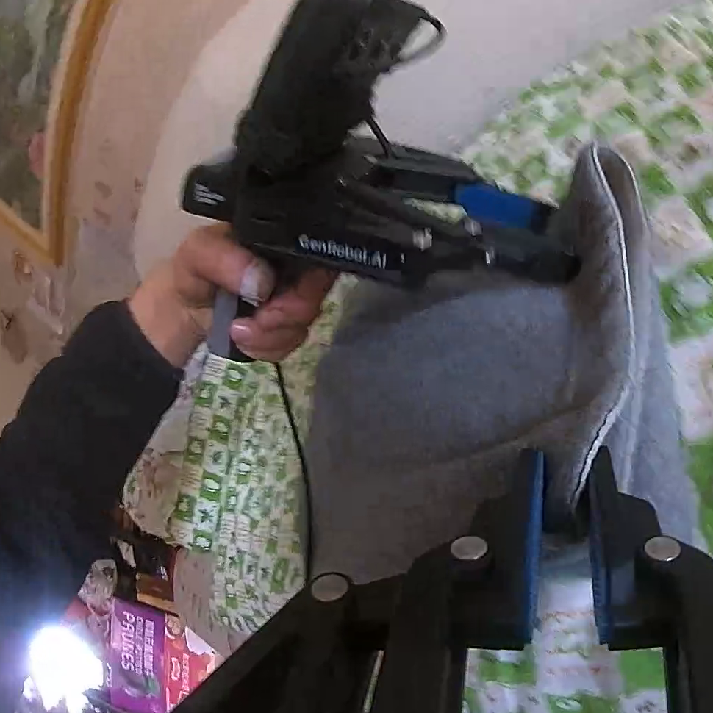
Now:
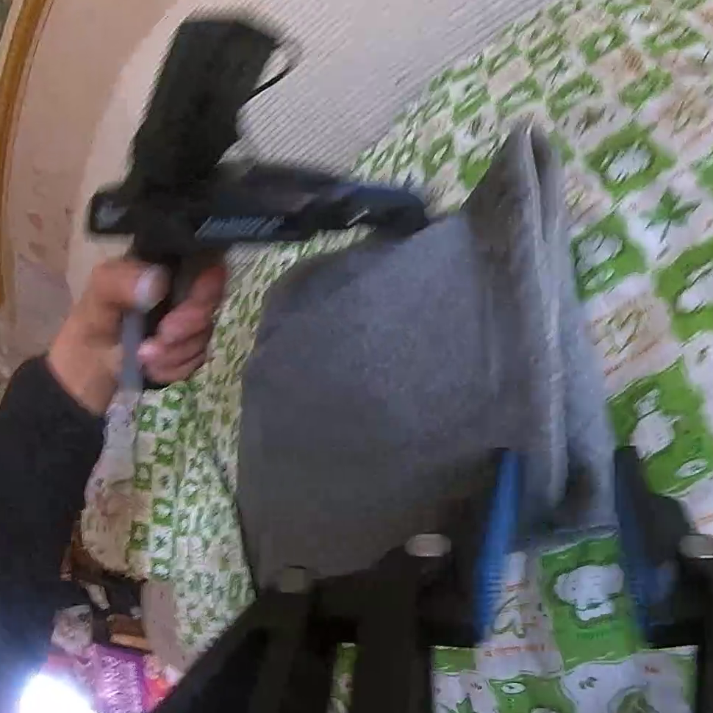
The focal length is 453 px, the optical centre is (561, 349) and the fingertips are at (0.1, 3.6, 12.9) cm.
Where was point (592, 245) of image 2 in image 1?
[690, 286]
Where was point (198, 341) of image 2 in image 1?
[297, 330]
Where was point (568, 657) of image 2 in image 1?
[630, 681]
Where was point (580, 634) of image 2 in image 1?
[638, 660]
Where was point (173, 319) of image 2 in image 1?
[273, 307]
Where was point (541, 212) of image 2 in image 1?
[625, 239]
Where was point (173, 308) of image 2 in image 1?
[275, 299]
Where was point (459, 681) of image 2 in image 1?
[515, 693]
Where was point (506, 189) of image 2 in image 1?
[594, 213]
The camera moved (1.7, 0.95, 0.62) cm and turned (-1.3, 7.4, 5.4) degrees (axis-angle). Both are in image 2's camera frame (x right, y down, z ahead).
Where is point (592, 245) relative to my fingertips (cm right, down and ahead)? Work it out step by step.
In image 1: (690, 286)
Lens distortion: too large to triangulate
Depth by eye: about 21.3 cm
Right of the camera = (x - centre x) * depth / focal length = (592 - 561) * 21.3 / 453 = 1.5 cm
Down from the camera = (y - centre y) * depth / focal length = (245 - 349) * 21.3 / 453 = -4.9 cm
From the fingertips = (right, down, depth) - fingertips = (1.5, -4.9, 21.3) - (0.1, 3.6, 12.9) = (1.4, -8.5, 8.4) cm
Would closing now pinch that exact spot? no
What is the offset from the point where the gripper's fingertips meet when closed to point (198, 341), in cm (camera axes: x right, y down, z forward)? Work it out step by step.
In image 1: (297, 330)
Lens distortion: too large to triangulate
Depth by eye: about 20.0 cm
Right of the camera: about -21.0 cm
Down from the camera: about -0.5 cm
From the fingertips = (right, down, depth) - fingertips = (-21.0, -0.5, 20.0) - (0.1, 3.6, 12.9) = (-21.1, -4.1, 7.1) cm
Would closing now pinch that exact spot? no
